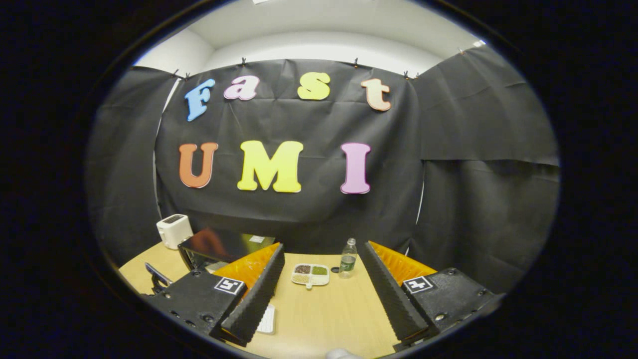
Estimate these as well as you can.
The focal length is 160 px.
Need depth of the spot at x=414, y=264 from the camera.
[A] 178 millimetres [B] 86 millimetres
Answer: [B]
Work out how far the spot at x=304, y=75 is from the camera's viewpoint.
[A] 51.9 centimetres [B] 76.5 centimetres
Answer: [B]
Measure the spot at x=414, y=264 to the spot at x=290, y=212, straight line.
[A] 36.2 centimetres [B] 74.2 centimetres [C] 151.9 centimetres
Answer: [B]
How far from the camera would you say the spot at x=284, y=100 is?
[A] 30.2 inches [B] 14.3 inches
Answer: [A]
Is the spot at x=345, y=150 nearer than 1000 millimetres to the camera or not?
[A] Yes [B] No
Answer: [A]
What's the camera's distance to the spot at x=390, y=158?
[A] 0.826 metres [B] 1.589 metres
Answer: [A]
